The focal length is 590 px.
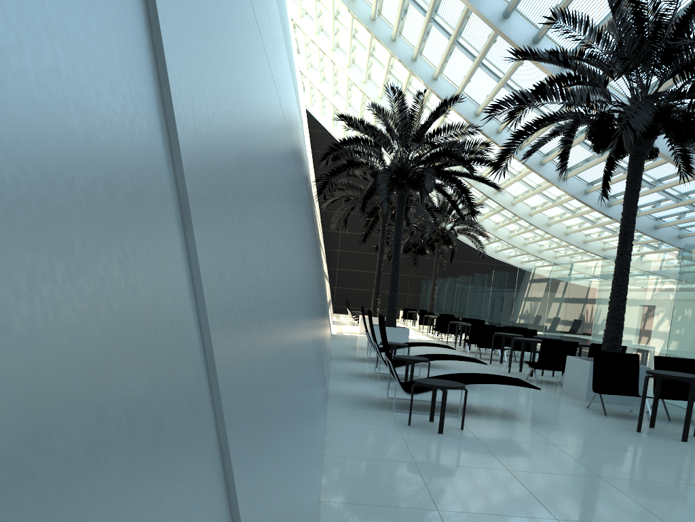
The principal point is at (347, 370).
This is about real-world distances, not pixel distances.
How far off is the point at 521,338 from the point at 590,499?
336 inches

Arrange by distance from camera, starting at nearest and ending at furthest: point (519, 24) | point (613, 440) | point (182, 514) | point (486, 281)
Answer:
point (182, 514)
point (613, 440)
point (519, 24)
point (486, 281)

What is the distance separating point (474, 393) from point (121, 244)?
8.96 meters

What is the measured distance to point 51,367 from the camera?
623mm

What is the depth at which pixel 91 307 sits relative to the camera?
0.75 m

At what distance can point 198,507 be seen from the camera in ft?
3.63

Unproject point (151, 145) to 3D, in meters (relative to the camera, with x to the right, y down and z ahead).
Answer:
(-0.37, -0.42, 1.11)

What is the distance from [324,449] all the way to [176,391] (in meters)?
4.29

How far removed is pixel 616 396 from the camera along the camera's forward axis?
969 cm

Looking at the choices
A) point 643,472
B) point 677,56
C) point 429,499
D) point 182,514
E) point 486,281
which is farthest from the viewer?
point 486,281

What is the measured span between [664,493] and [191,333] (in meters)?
4.79

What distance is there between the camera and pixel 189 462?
1.09m

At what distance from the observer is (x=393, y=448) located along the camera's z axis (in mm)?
5538

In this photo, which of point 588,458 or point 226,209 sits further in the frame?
point 588,458

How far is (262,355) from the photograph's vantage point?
2.11 metres

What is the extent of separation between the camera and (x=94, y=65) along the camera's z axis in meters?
0.87

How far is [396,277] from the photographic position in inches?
611

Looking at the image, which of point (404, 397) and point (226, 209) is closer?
point (226, 209)

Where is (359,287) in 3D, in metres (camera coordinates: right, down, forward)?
(0.80, -5.63, 40.00)

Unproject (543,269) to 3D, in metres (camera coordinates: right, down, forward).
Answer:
(5.67, -2.94, 17.13)

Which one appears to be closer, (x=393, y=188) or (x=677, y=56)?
(x=677, y=56)

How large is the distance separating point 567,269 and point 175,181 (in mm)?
15163

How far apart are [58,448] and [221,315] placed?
88 cm
